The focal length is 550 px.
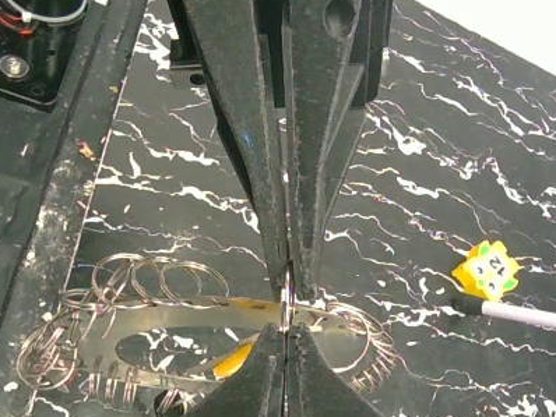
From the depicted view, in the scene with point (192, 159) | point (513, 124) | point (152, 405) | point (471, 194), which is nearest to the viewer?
point (152, 405)

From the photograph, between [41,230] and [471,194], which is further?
[471,194]

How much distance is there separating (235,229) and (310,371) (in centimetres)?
35.1

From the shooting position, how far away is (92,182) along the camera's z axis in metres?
0.42

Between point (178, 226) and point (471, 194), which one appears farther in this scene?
point (471, 194)

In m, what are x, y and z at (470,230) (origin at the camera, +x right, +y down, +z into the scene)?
(0.203, 0.024, 0.573)

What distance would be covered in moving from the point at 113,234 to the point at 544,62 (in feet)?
2.22

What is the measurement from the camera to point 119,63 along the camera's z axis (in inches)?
19.02

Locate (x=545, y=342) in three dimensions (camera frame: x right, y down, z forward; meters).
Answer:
(0.278, 0.139, 0.549)

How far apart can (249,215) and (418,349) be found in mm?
191

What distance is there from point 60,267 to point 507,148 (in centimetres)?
52.7

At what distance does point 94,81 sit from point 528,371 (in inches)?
18.98

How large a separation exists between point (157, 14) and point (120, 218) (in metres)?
0.21

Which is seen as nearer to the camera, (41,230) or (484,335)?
(41,230)

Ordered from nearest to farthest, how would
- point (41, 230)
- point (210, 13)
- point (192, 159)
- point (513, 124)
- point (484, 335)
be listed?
point (210, 13), point (41, 230), point (192, 159), point (484, 335), point (513, 124)

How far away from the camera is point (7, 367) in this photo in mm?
346

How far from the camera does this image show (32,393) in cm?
33.7

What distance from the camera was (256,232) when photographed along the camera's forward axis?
459mm

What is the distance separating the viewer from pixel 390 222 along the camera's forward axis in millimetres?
529

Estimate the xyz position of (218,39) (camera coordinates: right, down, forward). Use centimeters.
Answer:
(-1.5, -4.3, 14.6)

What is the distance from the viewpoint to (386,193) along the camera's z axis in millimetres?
543

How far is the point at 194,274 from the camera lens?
16.20 inches

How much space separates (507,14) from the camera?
781 millimetres
